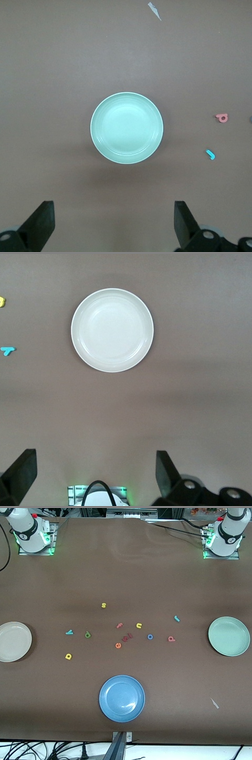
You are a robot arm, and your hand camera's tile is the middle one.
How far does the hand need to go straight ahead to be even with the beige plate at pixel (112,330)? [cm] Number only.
36.0
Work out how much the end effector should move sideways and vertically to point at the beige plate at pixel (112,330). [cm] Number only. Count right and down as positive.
1.7, -14.4
